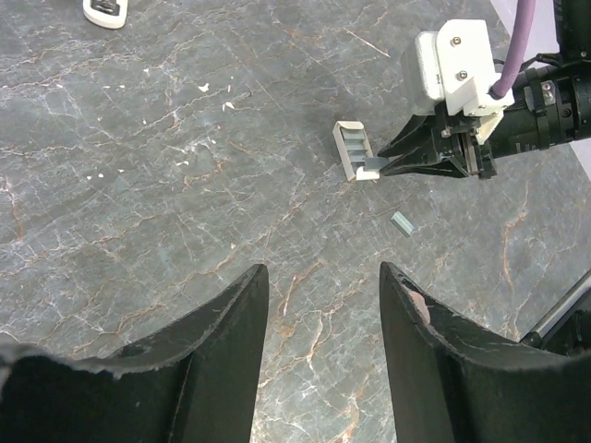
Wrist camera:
Quick one: depth of the surface at x=310, y=425 (inches)?
Answer: 11.5 inches
Quick one: depth of the surface at x=319, y=342 (inches)?
Answer: 12.5 inches
Quick one: depth of the surface at x=156, y=65 (inches)?
Answer: 13.2 inches
Quick one: depth of the surface at x=506, y=37 (inches)?
Answer: 26.2 inches
Quick one: depth of the surface at x=22, y=96 (inches)?
Answer: 11.1 inches
